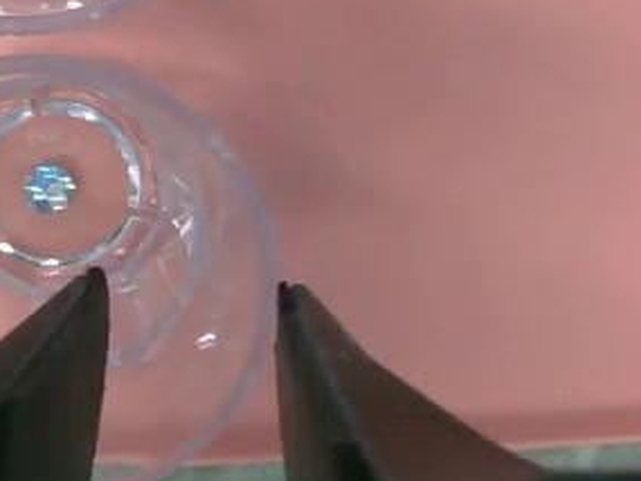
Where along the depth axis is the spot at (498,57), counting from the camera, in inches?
~9.8 inches.
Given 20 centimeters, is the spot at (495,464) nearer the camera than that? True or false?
True.
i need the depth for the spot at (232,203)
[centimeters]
~24.3 centimeters.
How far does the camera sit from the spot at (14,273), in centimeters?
~23.3 centimeters.
